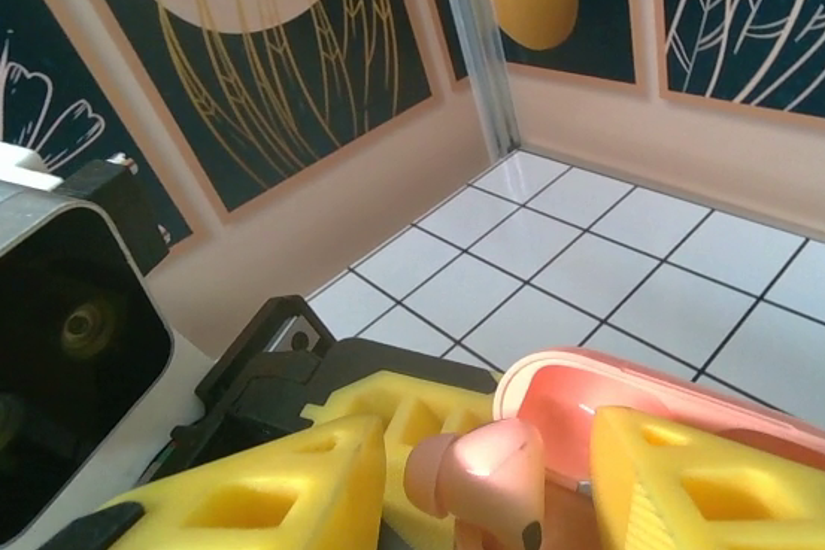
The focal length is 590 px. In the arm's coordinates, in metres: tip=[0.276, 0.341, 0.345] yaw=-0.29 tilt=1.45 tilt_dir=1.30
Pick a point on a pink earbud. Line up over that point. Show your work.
Pink earbud: pixel (491, 471)
Spot straight below the gripper: (490, 442)
Gap right in the picture ≈ 0.001 m
Gap up in the picture ≈ -0.010 m
Picture right, in the arm's axes = (cos(yaw), sin(yaw)) = (cos(-0.29), sin(-0.29)) = (0.958, -0.286)
Picture up, in the arm's axes = (-sin(yaw), cos(yaw)) = (0.286, 0.958)
Move = gap right × picture right + gap up × picture up = 0.001 × (0.958, -0.286) + (-0.010) × (0.286, 0.958) = (-0.002, -0.010) m
New position = tip + move = (0.276, 0.341) + (-0.002, -0.010) = (0.274, 0.331) m
Length of the move = √((-0.002)² + (-0.010)²) = 0.010 m
Lined up before moving (within 0.02 m)? 0.010 < 0.02, so yes
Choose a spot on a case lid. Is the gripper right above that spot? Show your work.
Case lid: pixel (679, 401)
Spot straight below the gripper: (490, 442)
Gap right in the picture ≈ 0.029 m
Gap up in the picture ≈ -0.001 m
Picture right, in the arm's axes = (cos(yaw), sin(yaw)) = (cos(-0.29), sin(-0.29)) = (0.958, -0.286)
Picture up, in the arm's axes = (-sin(yaw), cos(yaw)) = (0.286, 0.958)
Move = gap right × picture right + gap up × picture up = 0.029 × (0.958, -0.286) + (-0.001) × (0.286, 0.958) = (0.027, -0.009) m
New position = tip + move = (0.276, 0.341) + (0.027, -0.009) = (0.303, 0.332) m
Length of the move = √(0.027² + (-0.009)²) = 0.028 m
Lined up (within 0.02 m)? 0.028 ≥ 0.02, so no
